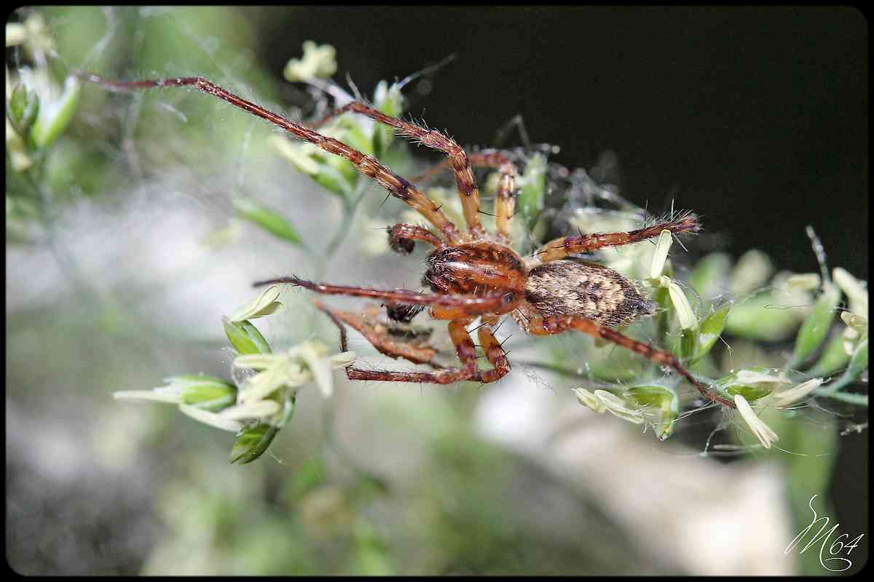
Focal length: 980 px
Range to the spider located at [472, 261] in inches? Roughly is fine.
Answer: The spider located at [472, 261] sits about 1 inch away.
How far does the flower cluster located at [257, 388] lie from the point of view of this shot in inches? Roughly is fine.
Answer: It's roughly 1 inch from the lens.
